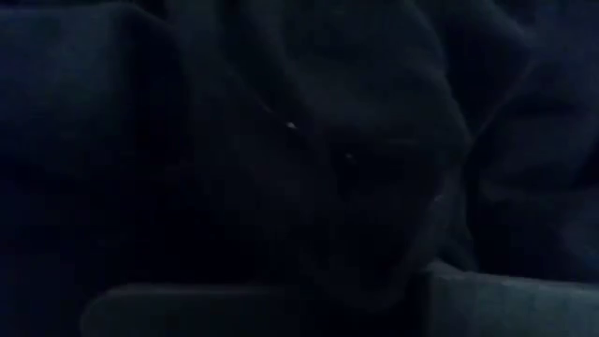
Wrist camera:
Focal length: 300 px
[request] What's the depth of point (x=575, y=311) in this frame? Reply in plain English.
[reply] Point (x=575, y=311) has a depth from the camera of 3.7 centimetres.
[request] How far does the camera sit from point (x=226, y=301)? Reply in plain English.
[reply] Point (x=226, y=301) lies at roughly 3.6 centimetres from the camera.
[request] the depth at point (x=154, y=295)? Reply in plain English.
[reply] The depth of point (x=154, y=295) is 3.6 centimetres.
[request] how far away is point (x=115, y=309) from the camera in this shot
Reply in plain English.
[reply] The scene depth at point (x=115, y=309) is 3.6 centimetres.
